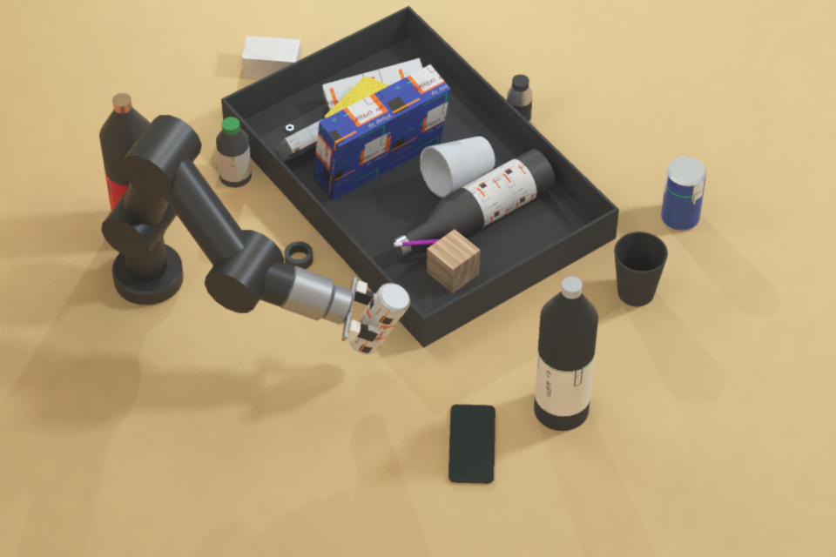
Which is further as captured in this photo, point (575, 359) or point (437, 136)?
point (437, 136)

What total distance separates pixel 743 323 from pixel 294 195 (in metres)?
0.782

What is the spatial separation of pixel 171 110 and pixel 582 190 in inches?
29.56

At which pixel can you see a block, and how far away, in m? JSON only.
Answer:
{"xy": [453, 261], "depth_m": 3.638}

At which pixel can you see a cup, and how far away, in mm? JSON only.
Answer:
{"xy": [455, 164], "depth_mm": 3716}

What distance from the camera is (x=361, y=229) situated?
3.763 metres

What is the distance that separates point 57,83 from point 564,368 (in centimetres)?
116.7

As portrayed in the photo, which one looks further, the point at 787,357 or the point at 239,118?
the point at 239,118

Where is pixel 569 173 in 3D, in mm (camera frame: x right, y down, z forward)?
(257, -178, 3773)

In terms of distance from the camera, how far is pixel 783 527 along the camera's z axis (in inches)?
133.33

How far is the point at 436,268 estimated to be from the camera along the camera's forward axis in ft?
12.035

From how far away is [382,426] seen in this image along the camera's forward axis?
3507mm

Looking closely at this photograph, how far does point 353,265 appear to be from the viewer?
369.4 centimetres

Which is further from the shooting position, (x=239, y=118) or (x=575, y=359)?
(x=239, y=118)

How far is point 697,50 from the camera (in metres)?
4.039

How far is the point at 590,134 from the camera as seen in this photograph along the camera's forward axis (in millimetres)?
3907

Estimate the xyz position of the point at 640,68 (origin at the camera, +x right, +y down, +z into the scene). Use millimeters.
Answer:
(401, -379, 4011)

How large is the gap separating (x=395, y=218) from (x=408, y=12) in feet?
1.444

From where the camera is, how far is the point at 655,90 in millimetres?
3975
